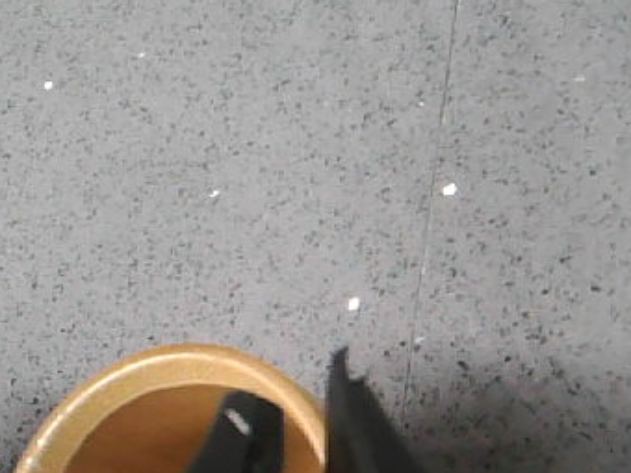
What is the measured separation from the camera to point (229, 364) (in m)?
0.20

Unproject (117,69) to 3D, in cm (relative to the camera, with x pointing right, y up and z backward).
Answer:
(-9.6, 8.1, -43.7)

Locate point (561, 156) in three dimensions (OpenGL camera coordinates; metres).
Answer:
(0.087, 0.028, -0.328)

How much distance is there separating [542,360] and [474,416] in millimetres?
29

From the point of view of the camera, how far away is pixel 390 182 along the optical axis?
13.81 inches

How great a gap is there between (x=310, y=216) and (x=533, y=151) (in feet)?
0.29

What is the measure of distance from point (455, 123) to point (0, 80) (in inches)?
9.81

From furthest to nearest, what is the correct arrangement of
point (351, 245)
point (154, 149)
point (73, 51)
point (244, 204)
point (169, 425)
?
point (73, 51)
point (154, 149)
point (244, 204)
point (351, 245)
point (169, 425)

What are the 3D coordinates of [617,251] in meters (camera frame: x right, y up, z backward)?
(0.099, -0.005, -0.306)

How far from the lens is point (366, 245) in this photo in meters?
0.34

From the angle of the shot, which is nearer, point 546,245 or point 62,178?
point 546,245

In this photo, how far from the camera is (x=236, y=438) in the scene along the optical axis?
0.10 m

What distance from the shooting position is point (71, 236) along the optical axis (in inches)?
15.93

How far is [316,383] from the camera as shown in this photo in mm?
329

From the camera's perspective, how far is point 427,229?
33.6cm

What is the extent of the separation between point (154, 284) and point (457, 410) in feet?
0.45

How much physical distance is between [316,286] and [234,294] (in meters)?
0.04

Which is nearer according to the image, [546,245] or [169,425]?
[169,425]

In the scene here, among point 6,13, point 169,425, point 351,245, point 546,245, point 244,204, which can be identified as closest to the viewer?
point 169,425

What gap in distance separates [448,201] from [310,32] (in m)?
0.11

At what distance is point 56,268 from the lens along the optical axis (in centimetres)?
40.0

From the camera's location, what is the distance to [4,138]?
449 mm

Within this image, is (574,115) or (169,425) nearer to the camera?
(169,425)
